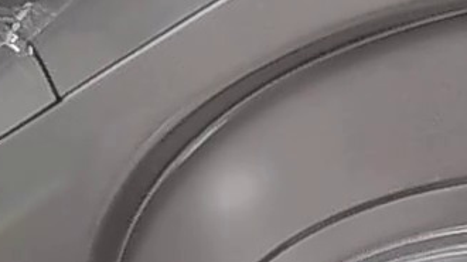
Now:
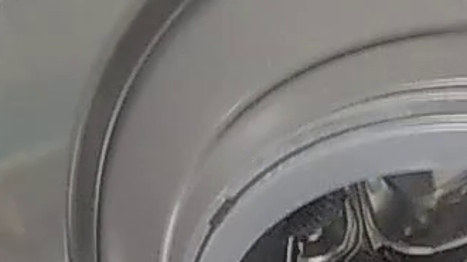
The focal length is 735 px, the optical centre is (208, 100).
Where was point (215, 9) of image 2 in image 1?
[213, 166]
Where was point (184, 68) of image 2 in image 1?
[185, 225]
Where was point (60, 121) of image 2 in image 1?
out of view
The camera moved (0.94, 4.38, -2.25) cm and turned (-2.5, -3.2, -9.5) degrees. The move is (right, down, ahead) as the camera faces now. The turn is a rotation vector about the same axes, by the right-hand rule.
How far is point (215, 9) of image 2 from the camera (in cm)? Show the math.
In image 1: (213, 166)
Lens distortion: small
Corrected for the turn = (213, 166) rotated by (2.5, 3.2, 9.5) degrees = (246, 137)
Parallax in y = 137 - 9 = 128 px
Pixels from centre = 137 - 100 = 37 px
Depth = (focal length × move down - pixels from centre × move ahead) / parallax = (735 × 4.38 - 37 × (-2.25)) / 128 = (3219.3 - (-83.25)) / 128 = 3302.55 / 128 = 25.8 cm
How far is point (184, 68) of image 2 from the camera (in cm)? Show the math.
In image 1: (185, 225)
Lens distortion: small
Corrected for the turn = (185, 225) rotated by (2.5, 3.2, 9.5) degrees = (208, 190)
Parallax in y = 190 - 68 = 122 px
Pixels from centre = 190 - 100 = 90 px
Depth = (focal length × move down - pixels from centre × move ahead) / parallax = (735 × 4.38 - 90 × (-2.25)) / 122 = (3219.3 - (-202.5)) / 122 = 3421.8 / 122 = 28.0 cm
